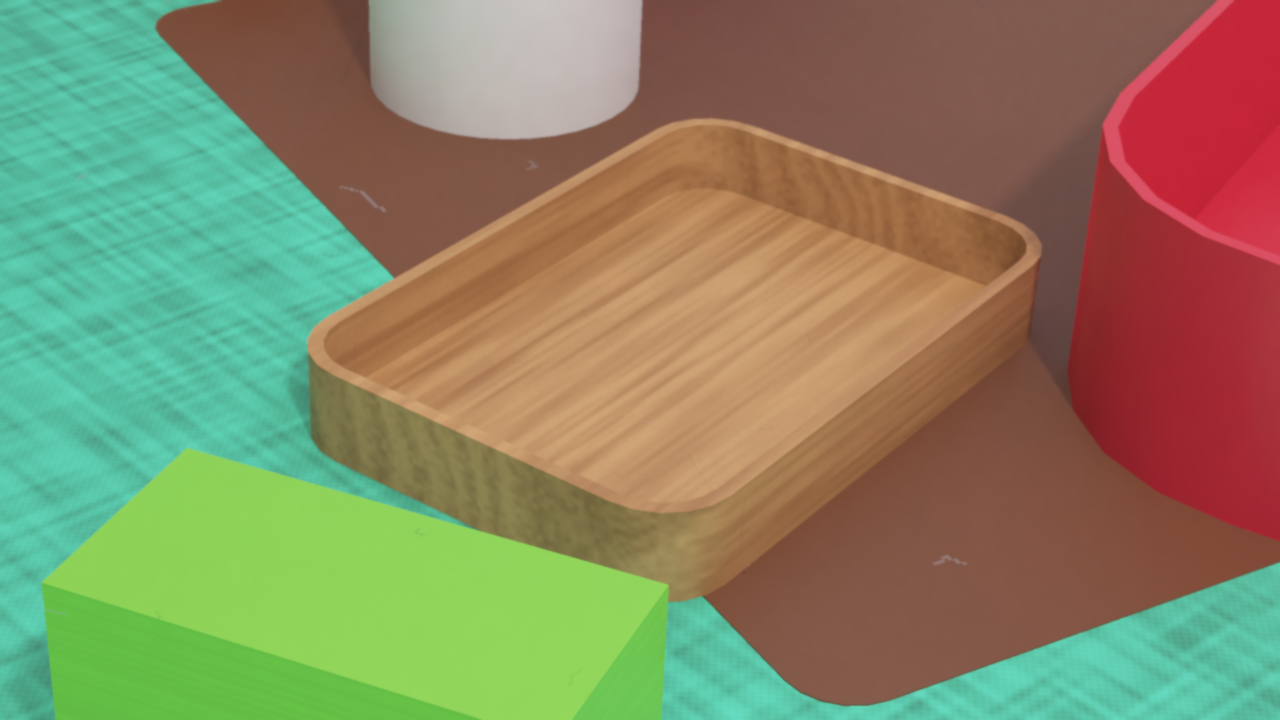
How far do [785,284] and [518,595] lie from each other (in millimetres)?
168

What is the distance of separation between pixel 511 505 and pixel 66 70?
0.206 m

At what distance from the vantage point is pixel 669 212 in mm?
522

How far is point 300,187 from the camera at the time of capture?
532 millimetres

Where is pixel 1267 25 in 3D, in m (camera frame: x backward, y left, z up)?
(-0.532, -0.129, 0.069)

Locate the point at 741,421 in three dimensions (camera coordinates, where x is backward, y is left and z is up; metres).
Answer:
(-0.456, -0.018, -0.011)

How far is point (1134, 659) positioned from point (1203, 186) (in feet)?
0.490

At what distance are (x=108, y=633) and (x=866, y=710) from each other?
0.389 ft

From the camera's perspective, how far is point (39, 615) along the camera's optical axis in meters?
0.406

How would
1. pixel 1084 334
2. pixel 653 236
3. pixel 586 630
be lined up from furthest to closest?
pixel 653 236, pixel 1084 334, pixel 586 630

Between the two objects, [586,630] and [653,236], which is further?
[653,236]

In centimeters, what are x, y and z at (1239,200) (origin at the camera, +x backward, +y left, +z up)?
(-53.5, -12.4, 3.3)

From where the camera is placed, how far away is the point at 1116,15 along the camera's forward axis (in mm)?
622

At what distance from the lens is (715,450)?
44.8cm

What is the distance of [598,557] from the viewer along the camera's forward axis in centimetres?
41.5

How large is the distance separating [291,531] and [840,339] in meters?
0.156

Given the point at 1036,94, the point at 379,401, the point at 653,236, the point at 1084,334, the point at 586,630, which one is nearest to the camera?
the point at 586,630

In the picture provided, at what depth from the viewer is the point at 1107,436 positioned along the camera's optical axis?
17.92 inches

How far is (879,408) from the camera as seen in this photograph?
44.5 cm

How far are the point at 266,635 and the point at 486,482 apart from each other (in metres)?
0.094

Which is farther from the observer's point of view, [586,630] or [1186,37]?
[1186,37]

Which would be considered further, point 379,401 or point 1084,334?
point 1084,334

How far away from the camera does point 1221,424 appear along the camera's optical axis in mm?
433
